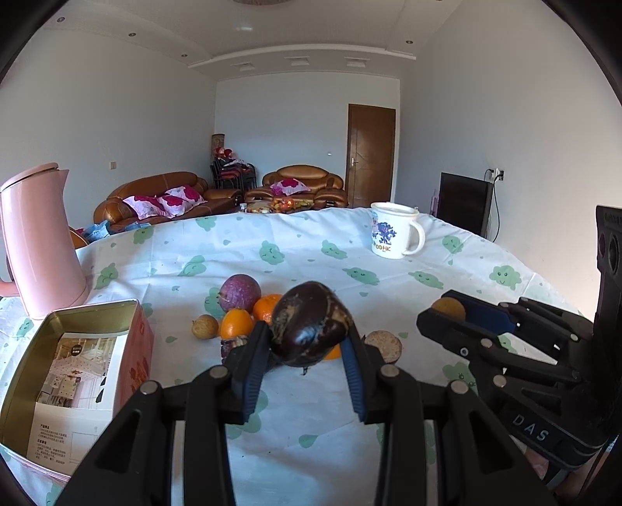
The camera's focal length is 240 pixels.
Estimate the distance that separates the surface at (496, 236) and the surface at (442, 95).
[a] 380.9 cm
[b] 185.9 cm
b

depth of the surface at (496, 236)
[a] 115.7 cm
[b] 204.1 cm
a

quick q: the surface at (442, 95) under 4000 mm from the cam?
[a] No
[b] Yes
b

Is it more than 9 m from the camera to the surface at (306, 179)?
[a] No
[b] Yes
a

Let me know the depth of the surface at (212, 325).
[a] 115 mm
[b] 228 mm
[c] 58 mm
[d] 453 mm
b

